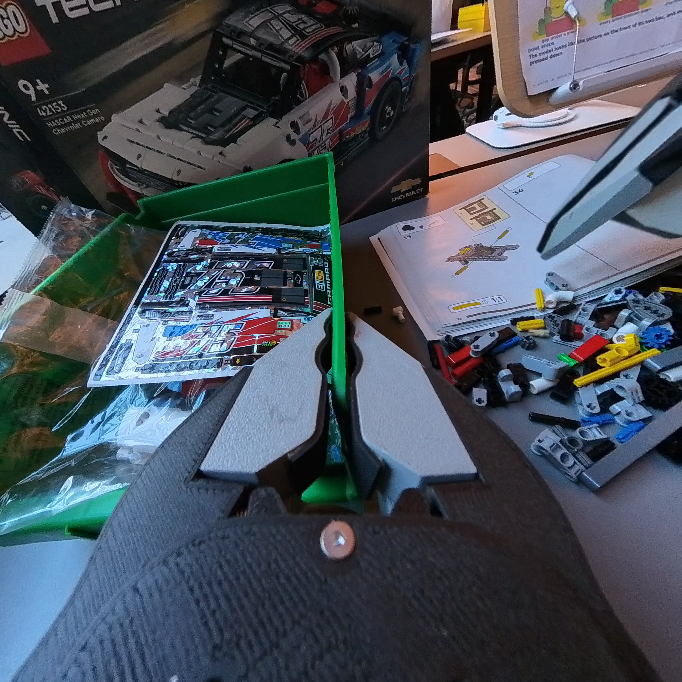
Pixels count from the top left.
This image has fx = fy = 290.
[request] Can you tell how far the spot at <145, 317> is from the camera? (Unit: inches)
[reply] 8.1
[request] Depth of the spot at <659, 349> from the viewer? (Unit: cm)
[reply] 17.5
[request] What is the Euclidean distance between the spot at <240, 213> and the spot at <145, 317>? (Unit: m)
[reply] 0.163
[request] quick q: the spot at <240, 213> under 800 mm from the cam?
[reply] yes
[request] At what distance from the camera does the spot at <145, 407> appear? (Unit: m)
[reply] 0.185
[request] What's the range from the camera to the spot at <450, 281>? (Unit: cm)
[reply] 27.0
